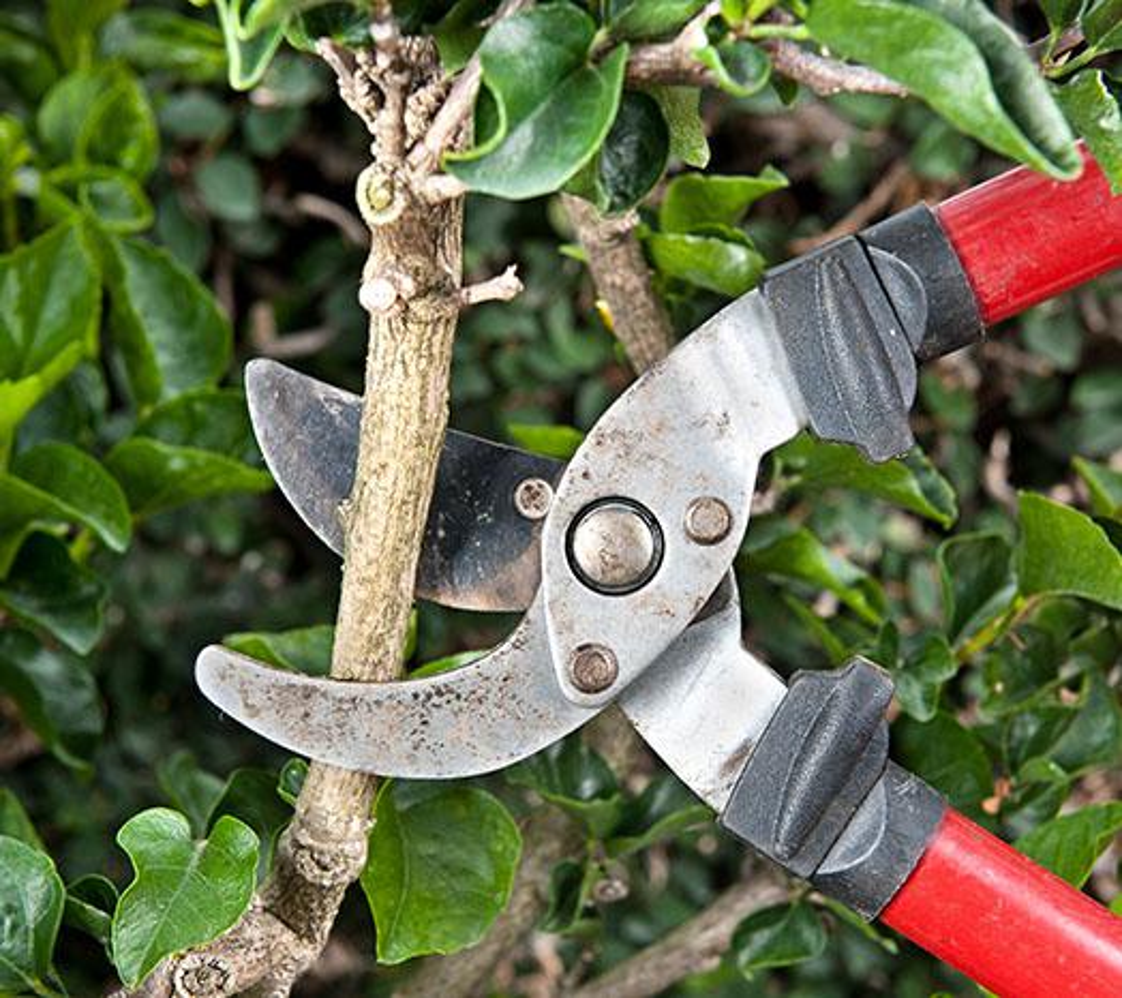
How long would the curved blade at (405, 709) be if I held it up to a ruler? In real life, the curved blade at (405, 709) is about 7.7 cm long.
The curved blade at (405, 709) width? The span of the curved blade at (405, 709) from edge to edge is 1.9 cm.
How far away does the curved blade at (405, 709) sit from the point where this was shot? The range from the camera to the curved blade at (405, 709) is 55.1 cm.
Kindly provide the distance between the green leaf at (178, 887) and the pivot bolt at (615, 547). The direct distance between the green leaf at (178, 887) and the pivot bolt at (615, 547) works out to 10.8 cm.
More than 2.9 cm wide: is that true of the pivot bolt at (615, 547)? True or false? False.
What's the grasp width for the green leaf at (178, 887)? The green leaf at (178, 887) is roughly 2.7 cm across.
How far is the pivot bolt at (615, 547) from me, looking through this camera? From the lens, the pivot bolt at (615, 547) is about 55.4 cm away.
